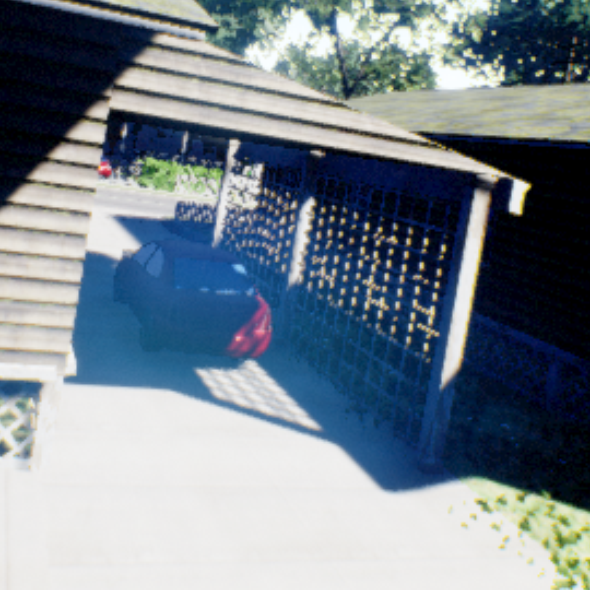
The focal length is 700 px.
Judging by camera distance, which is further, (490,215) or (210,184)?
(210,184)

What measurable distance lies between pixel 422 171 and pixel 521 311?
449 centimetres

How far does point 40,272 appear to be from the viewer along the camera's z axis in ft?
21.9

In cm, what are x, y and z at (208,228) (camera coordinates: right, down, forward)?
(-356, -283, 2824)

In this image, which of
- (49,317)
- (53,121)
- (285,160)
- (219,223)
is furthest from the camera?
(219,223)

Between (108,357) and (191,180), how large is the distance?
33.7 m

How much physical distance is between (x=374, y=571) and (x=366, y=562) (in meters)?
0.13

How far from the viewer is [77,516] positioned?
6.62 meters

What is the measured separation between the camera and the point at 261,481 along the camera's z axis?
8.10 metres

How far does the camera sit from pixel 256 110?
23.4 ft

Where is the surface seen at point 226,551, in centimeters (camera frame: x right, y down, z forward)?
(-65, 218, 667)

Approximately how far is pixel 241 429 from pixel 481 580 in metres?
3.30

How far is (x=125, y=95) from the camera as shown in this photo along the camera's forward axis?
6545 millimetres

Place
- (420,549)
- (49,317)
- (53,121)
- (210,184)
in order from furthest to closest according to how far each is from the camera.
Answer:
(210,184)
(420,549)
(49,317)
(53,121)

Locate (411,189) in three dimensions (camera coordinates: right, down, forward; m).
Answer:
(1.71, -1.64, 10.52)

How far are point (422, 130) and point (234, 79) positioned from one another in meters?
8.37

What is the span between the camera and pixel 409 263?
16.9m

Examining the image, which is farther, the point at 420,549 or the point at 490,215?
the point at 490,215

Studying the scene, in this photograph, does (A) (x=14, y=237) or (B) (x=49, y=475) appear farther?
(B) (x=49, y=475)

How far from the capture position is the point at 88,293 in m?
14.4

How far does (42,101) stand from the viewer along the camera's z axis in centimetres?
625

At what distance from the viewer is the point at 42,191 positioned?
648 cm

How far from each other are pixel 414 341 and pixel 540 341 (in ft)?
11.3
